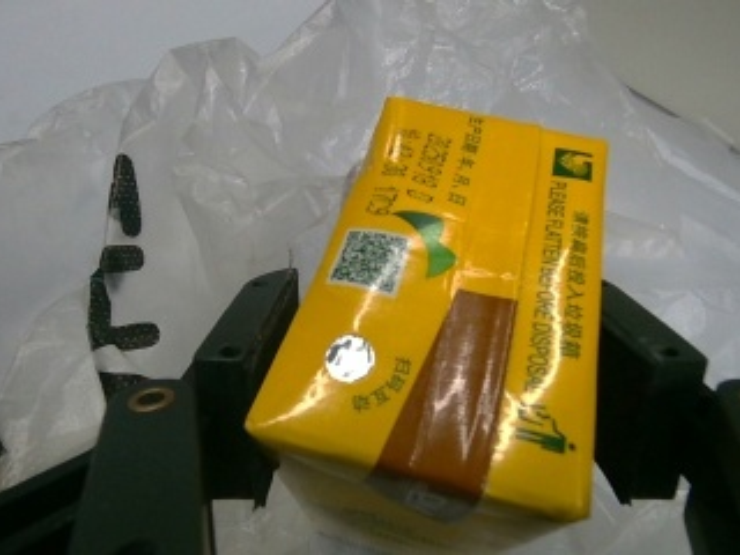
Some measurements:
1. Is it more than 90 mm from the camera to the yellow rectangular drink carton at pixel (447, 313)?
no
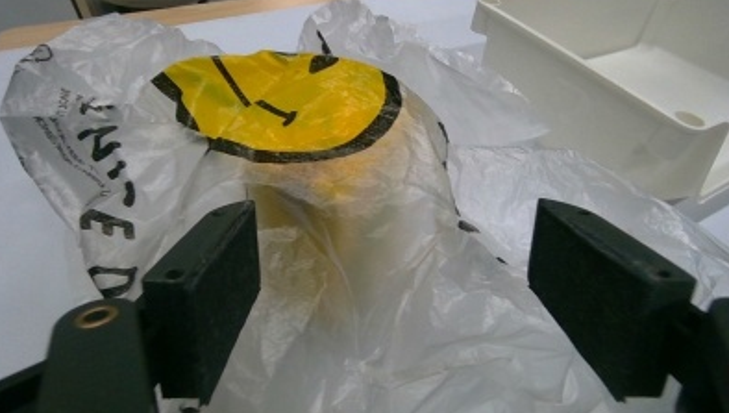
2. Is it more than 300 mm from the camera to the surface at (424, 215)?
no
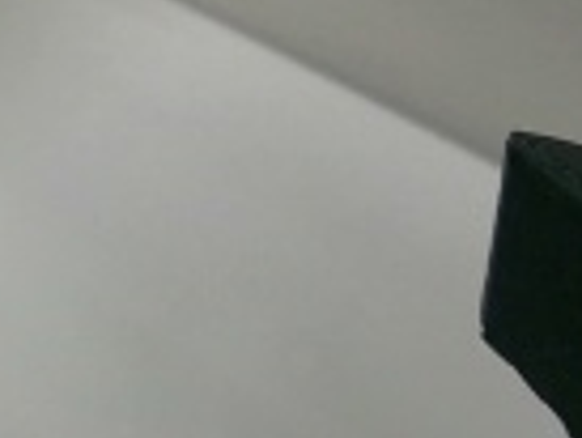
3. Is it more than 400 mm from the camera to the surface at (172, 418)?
no
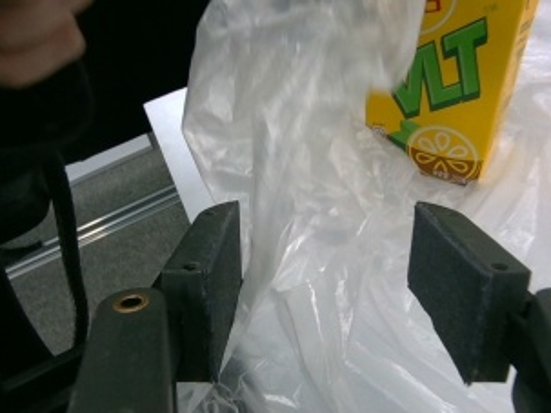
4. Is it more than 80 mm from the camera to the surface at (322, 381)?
yes
